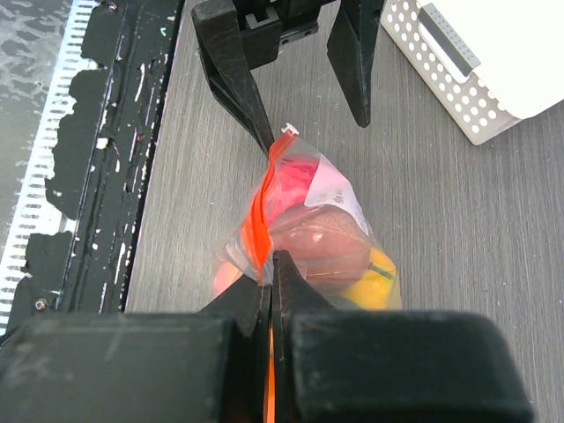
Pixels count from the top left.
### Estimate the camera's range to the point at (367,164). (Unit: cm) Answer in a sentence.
The point at (367,164) appears at a camera distance of 37.9 cm.

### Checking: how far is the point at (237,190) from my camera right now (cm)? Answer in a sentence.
The depth of the point at (237,190) is 37.0 cm.

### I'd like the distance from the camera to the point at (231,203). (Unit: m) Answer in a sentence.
From where the picture was taken, the point at (231,203) is about 0.366 m away.

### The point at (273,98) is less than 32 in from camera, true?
Yes

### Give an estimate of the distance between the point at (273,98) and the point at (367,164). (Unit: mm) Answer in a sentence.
As the crow flies, the point at (273,98) to the point at (367,164) is 131 mm.

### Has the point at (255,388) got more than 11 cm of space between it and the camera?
No

